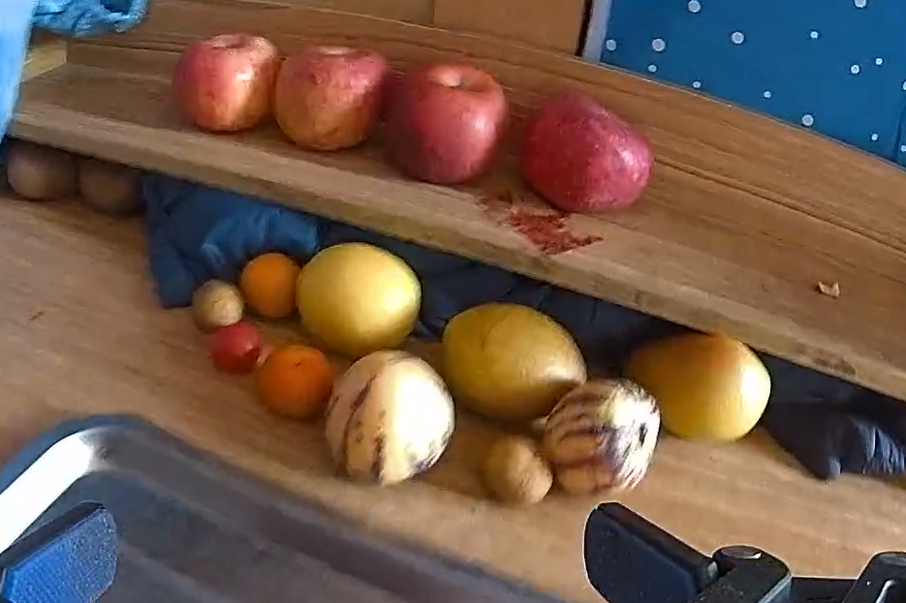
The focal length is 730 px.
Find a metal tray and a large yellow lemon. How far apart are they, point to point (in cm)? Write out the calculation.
Metal tray: at (242, 596), depth ≈ 25.1 cm
Large yellow lemon: at (360, 294), depth ≈ 34.1 cm
Difference across the image ≈ 12.3 cm
Depth difference = 34.1 - 25.1 = 9.0 cm
Total distance = √(difference across the image² + depth difference²) = √(12.3² + 9.0²) = 15.2 cm
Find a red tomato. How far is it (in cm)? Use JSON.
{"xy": [236, 346], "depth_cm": 34.6}
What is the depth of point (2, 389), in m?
0.324
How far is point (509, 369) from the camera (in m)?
0.310
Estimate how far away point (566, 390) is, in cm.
31.0
